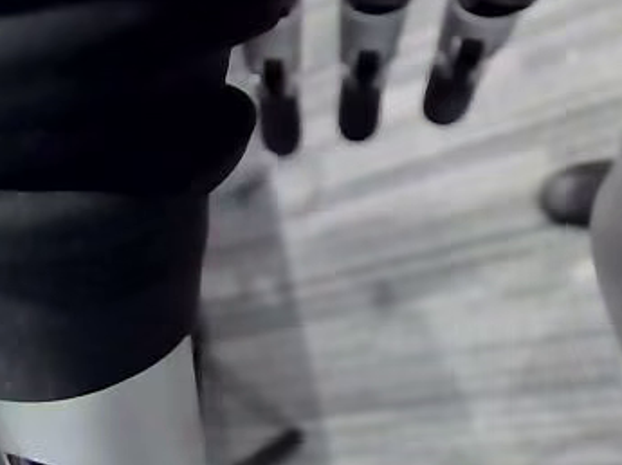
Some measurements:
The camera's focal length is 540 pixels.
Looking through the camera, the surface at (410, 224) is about twenty-three inches away.
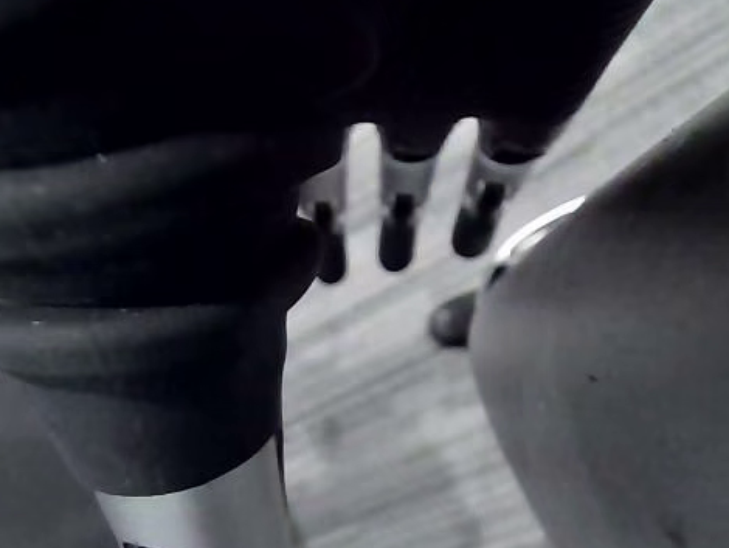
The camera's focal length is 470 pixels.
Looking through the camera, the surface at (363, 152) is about twenty-four inches away.
